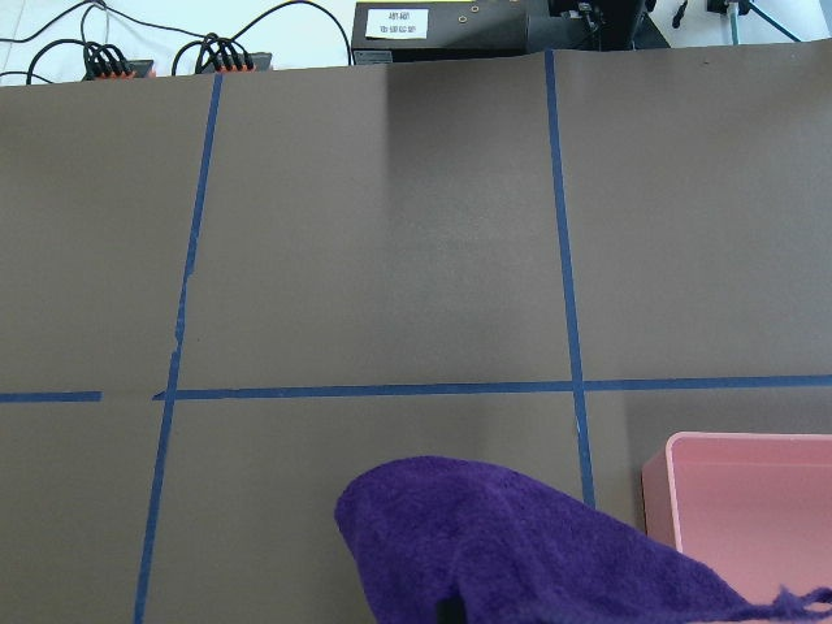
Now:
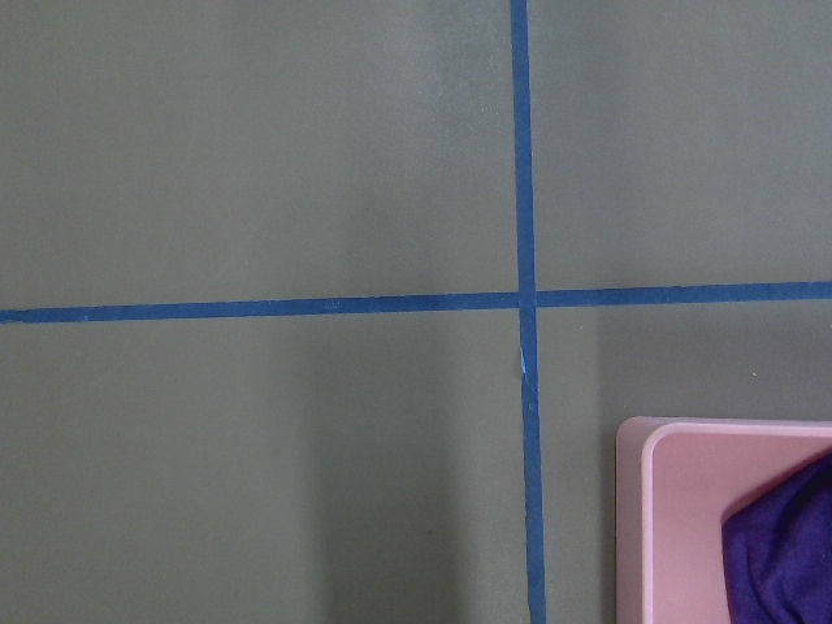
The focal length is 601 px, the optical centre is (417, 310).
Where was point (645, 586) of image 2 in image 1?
[675, 528]
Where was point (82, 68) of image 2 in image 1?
[287, 241]
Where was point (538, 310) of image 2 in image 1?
[585, 392]
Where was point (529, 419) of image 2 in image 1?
[584, 462]
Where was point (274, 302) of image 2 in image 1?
[412, 386]
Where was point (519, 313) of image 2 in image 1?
[573, 394]
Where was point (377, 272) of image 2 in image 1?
[480, 368]
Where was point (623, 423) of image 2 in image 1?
[645, 463]
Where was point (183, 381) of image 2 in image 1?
[348, 439]
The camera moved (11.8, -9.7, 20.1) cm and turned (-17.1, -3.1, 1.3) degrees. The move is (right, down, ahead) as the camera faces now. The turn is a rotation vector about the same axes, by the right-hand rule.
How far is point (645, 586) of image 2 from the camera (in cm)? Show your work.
Match in image 1: (675, 528)
Lens distortion: small
With the camera's turn undone = (675, 528) rotated by (17.1, 3.1, -1.3) degrees = (701, 337)
Disparity in y = 337 - 586 = -249 px
Pixels from centre = 337 - 310 = 27 px
Depth = (focal length · move down - pixels from centre · move ahead) / disparity = (601 · (-9.7) - 27 · 20.1) / (-249) = (-5829.7 - 542.7) / (-249) = -6372.4 / (-249) = 25.6 cm
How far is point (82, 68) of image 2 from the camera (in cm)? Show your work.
Match in image 1: (287, 241)
Lens distortion: small
With the camera's turn undone = (287, 241) rotated by (17.1, 3.1, -1.3) degrees = (308, 52)
Disparity in x = 308 - 82 = 226 px
Pixels from centre = 308 - 417 = -109 px
Depth = (focal length · move right - pixels from centre · move ahead) / disparity = (601 · 11.8 - (-109) · 20.1) / 226 = (7091.8 - (-2190.9)) / 226 = 9282.7 / 226 = 41.1 cm
